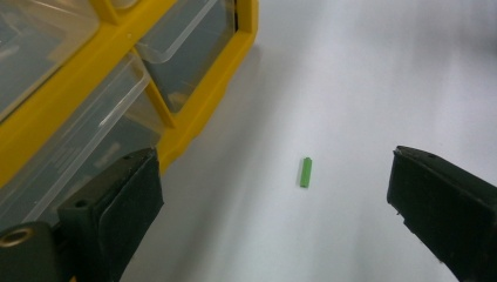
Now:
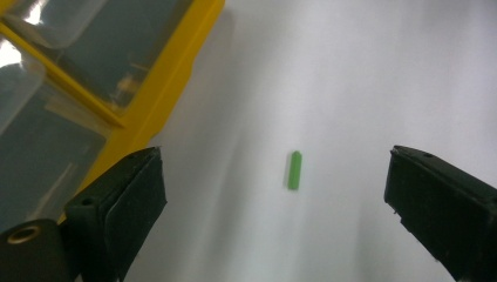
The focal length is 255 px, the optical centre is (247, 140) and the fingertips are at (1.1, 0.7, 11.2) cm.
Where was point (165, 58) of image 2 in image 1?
[207, 78]
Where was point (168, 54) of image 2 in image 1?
[209, 76]
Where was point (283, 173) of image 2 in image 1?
[296, 175]
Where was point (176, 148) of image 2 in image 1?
[210, 149]
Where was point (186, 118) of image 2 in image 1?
[219, 126]
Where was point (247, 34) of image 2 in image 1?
[271, 65]
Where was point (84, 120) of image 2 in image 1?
[151, 119]
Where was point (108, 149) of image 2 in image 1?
[161, 145]
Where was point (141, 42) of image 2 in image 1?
[192, 66]
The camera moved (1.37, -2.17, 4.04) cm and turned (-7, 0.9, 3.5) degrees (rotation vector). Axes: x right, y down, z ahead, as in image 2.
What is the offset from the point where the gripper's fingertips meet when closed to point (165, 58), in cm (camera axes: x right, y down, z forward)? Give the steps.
Same point in image 1: (207, 78)
Lens distortion: small
Corrected for the turn = (207, 78) rotated by (7, -0.9, -3.5) degrees = (196, 46)
Disparity in x = 196 - 165 = 31 px
Pixels from centre = 196 - 247 = -51 px
Depth = (focal length * move right - pixels from centre * move ahead) / disparity = (255 * 1.37 - (-51) * 4.04) / 31 = (349.35 - (-206.04)) / 31 = 555.39 / 31 = 17.9 cm
Right of the camera = (x - centre x) * depth / focal length = (165 - 247) * 17.9 / 255 = -5.8 cm
Down from the camera = (y - centre y) * depth / focal length = (58 - 140) * 17.9 / 255 = -5.8 cm
From the fingertips = (right, down, depth) - fingertips = (-5.8, -5.8, 17.9) - (1.1, 0.7, 11.2) = (-6.9, -6.5, 6.7) cm
If I closed now, would that point be between the fingertips? no
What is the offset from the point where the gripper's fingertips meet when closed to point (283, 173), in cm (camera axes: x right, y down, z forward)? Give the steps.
Same point in image 1: (296, 175)
Lens distortion: small
Corrected for the turn = (296, 175) rotated by (7, -0.9, -3.5) degrees = (293, 141)
Disparity in y = 141 - 173 = -32 px
Pixels from centre = 141 - 140 = 1 px
Depth = (focal length * move down - pixels from centre * move ahead) / disparity = (255 * (-2.17) - 1 * 4.04) / (-32) = (-553.35 - 4.04) / (-32) = -557.39 / (-32) = 17.4 cm
Right of the camera = (x - centre x) * depth / focal length = (283 - 247) * 17.4 / 255 = 2.5 cm
Down from the camera = (y - centre y) * depth / focal length = (173 - 140) * 17.4 / 255 = 2.3 cm
From the fingertips = (right, down, depth) - fingertips = (2.5, 2.3, 17.4) - (1.1, 0.7, 11.2) = (1.4, 1.6, 6.2) cm
If I closed now, would that point be between the fingertips? no
